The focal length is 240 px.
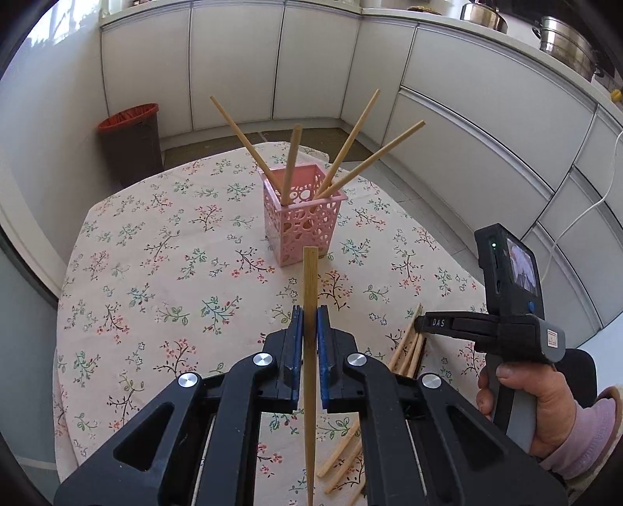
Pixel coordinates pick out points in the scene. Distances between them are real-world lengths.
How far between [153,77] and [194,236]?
92.4cm

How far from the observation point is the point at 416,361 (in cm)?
24.2

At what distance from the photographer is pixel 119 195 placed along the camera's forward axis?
1.134ft

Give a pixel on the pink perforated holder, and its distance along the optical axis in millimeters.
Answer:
(302, 218), 249 millimeters

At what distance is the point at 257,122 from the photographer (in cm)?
107.1

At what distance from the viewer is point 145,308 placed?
23.4 centimetres

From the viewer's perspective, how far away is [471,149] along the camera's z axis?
61.6 cm

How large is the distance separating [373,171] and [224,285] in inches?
36.79

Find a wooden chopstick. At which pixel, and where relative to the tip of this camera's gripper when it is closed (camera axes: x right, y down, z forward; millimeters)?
[310, 280], offset (0, -23, -20)

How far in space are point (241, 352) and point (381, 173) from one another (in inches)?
39.73

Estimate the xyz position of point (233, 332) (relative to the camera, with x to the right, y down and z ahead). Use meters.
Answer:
(-0.085, 0.084, 0.239)

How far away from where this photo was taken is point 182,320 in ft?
0.774

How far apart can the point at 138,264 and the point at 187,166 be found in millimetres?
231

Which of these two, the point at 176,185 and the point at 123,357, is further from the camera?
the point at 176,185

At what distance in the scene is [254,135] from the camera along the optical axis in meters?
1.101

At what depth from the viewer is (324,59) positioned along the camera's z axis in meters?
0.898

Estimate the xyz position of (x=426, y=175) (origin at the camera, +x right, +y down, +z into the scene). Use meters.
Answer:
(0.459, -0.318, 0.851)

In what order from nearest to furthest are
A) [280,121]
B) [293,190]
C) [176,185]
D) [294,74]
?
[293,190], [176,185], [294,74], [280,121]

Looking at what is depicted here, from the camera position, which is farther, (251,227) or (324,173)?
(251,227)
